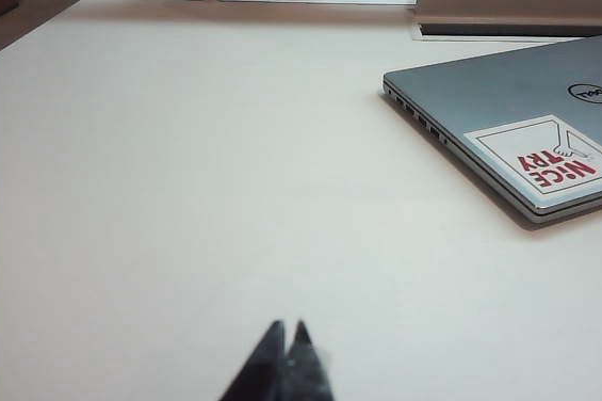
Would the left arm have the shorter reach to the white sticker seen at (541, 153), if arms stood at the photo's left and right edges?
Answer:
no
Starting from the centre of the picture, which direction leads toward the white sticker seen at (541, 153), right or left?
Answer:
right
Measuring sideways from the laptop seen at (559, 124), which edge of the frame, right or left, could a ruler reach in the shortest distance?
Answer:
right
